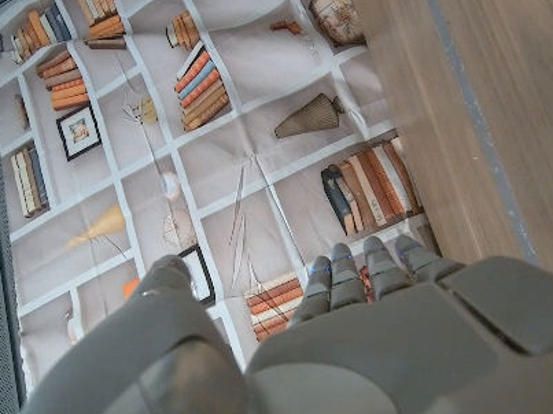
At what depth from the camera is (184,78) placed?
0.685m

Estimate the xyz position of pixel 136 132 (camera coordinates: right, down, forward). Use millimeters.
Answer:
(-295, -144, 691)

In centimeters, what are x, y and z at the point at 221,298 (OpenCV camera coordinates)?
(-9.8, 15.4, 55.6)

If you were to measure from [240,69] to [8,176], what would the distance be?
59.6 cm

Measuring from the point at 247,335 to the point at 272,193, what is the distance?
9.27 inches

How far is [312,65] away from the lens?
61.0cm

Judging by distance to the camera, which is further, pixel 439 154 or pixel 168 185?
pixel 168 185

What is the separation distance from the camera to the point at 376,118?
1.823 feet

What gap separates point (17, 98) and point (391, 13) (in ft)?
2.886

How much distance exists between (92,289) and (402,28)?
2.271 ft

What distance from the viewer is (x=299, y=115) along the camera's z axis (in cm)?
59.3

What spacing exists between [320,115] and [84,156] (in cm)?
52.6

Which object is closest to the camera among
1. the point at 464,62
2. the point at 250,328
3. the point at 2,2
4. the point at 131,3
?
the point at 464,62

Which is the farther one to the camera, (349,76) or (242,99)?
(242,99)

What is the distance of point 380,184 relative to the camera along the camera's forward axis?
1.697ft

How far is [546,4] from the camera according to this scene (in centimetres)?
16.7

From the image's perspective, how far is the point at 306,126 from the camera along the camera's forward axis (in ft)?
1.910

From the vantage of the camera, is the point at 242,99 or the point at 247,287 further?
the point at 242,99

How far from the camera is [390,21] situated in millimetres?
427

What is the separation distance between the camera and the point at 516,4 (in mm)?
189

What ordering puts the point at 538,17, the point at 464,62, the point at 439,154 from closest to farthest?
the point at 538,17, the point at 464,62, the point at 439,154

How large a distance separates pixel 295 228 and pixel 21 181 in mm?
661

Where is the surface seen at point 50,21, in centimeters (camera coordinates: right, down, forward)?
(-56.2, -42.5, 84.8)
